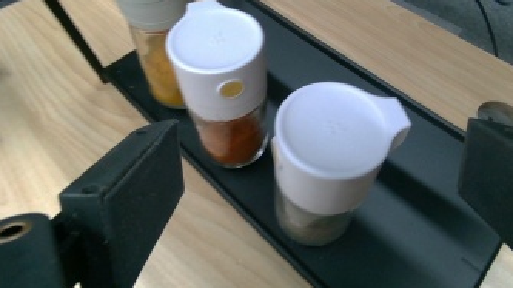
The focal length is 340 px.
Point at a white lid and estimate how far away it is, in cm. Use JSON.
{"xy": [216, 37], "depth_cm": 20.7}
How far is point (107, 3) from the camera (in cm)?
44.2
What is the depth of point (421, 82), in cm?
37.7
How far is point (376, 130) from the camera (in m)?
0.170
